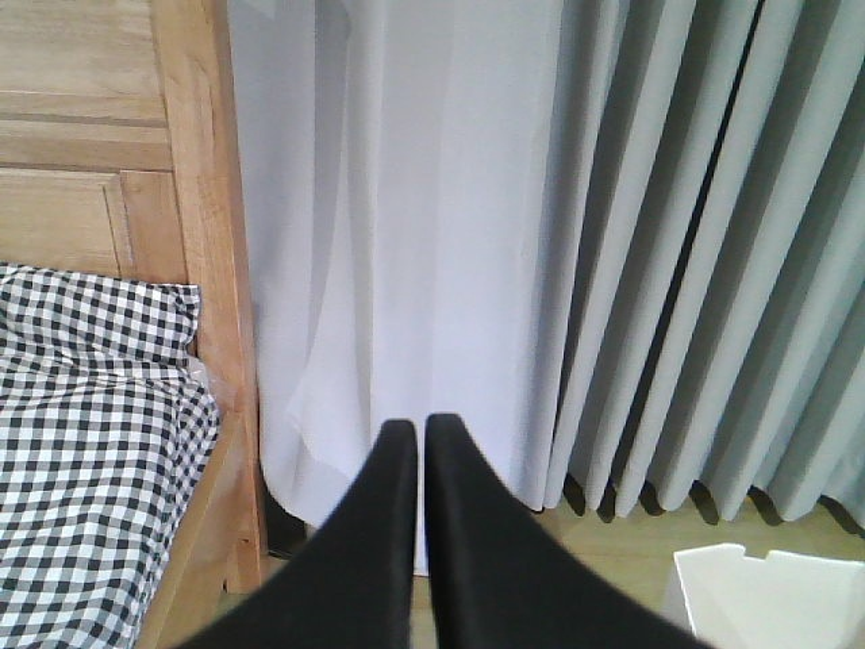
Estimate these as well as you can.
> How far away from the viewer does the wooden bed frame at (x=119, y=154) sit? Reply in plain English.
From the lens, the wooden bed frame at (x=119, y=154) is about 0.777 m away.
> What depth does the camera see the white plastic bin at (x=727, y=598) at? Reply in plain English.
The distance from the camera to the white plastic bin at (x=727, y=598) is 0.726 m.
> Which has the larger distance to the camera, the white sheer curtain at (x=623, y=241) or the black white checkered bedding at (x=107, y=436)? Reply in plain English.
Comparing the white sheer curtain at (x=623, y=241) with the black white checkered bedding at (x=107, y=436), the object at greater depth is the white sheer curtain.
